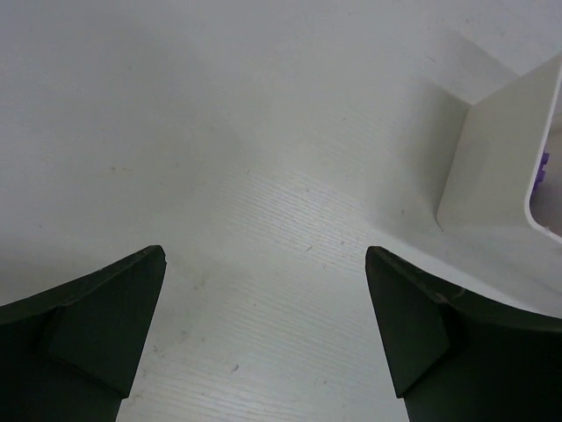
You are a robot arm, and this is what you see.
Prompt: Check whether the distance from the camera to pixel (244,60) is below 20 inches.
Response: Yep.

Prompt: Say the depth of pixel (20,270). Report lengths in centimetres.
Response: 20.5 centimetres, roughly.

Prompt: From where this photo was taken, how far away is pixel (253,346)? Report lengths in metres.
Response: 0.245 metres or so.

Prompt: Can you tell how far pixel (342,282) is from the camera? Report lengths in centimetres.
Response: Close to 27.0 centimetres.

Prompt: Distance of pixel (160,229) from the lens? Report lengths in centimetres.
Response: Approximately 23.1 centimetres.

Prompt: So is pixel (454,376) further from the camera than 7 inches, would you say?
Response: Nope.

